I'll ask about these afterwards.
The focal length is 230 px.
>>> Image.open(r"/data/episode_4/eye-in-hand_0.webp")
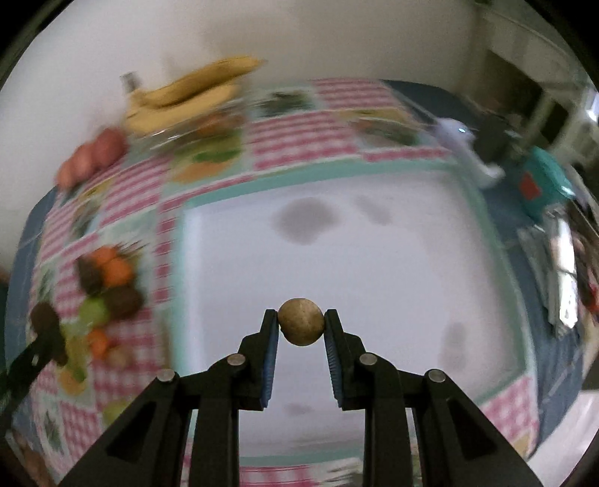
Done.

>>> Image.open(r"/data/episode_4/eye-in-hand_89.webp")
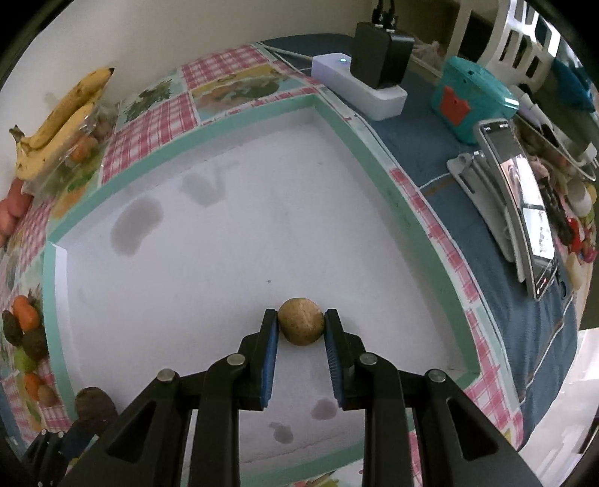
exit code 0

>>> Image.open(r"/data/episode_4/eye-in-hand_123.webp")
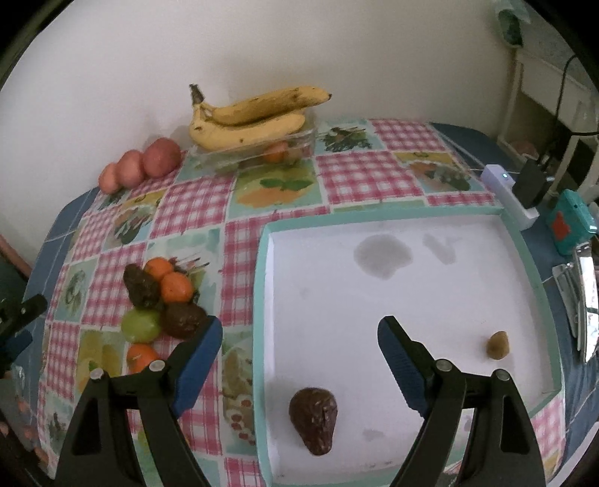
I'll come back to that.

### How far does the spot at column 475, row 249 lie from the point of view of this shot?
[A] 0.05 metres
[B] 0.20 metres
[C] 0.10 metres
B

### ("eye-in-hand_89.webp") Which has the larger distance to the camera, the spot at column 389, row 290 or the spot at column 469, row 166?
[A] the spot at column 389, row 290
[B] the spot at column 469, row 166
B

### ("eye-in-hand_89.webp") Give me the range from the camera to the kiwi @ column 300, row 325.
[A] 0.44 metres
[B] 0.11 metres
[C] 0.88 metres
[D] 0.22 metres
B

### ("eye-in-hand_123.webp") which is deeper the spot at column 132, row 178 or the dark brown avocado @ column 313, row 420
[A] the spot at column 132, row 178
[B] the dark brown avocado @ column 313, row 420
A

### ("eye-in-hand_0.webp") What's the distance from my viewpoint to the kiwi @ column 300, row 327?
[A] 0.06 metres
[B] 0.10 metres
B

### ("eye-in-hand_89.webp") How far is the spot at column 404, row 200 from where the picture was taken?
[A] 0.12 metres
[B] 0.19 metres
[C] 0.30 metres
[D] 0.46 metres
A

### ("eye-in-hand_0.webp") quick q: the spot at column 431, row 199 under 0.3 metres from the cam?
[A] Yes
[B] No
A

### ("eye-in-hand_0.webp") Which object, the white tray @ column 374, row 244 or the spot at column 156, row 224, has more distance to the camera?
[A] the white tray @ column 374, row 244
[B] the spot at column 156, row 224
B

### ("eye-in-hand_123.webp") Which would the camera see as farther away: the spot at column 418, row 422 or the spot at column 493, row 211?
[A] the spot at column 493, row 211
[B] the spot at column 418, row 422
A

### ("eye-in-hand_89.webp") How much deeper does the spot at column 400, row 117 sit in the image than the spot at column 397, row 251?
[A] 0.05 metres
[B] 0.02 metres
A

